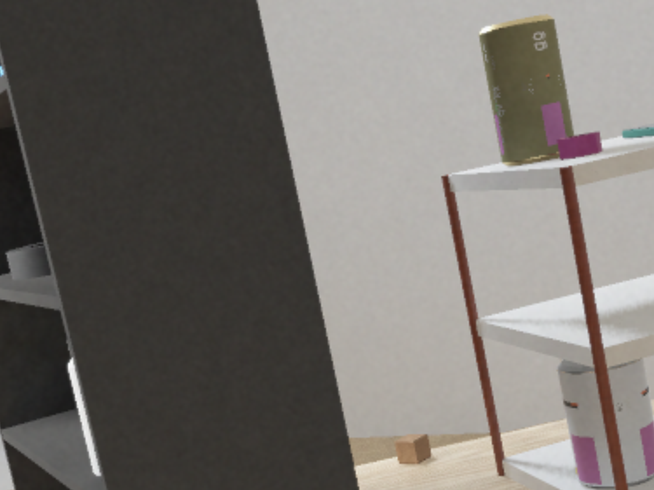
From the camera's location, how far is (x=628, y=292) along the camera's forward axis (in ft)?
3.783

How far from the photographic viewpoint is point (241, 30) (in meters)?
0.823

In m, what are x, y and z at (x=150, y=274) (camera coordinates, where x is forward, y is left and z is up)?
(0.794, 0.115, -0.020)

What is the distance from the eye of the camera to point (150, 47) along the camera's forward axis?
2.612 feet

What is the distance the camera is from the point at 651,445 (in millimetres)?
1032

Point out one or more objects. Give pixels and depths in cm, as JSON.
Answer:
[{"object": "block", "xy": [412, 449], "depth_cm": 128.7}, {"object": "can", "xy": [592, 428], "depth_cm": 102.7}]

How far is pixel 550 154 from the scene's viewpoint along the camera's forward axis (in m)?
1.052

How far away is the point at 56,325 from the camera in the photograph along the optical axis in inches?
46.05

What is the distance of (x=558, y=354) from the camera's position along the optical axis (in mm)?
1002

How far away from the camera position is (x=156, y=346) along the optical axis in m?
0.795

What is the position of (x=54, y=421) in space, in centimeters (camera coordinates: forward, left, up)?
(113.4, 25.6, -16.5)
